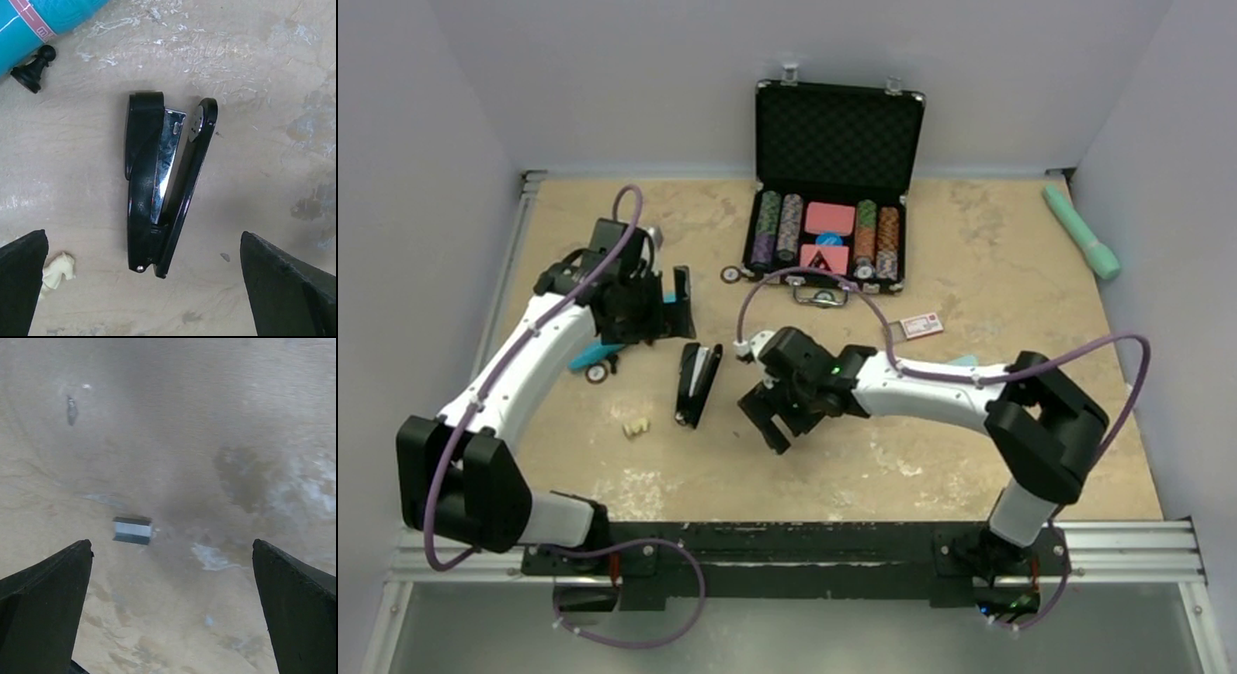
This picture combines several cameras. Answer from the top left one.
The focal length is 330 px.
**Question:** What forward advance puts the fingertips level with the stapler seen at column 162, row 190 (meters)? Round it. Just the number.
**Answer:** 0.09

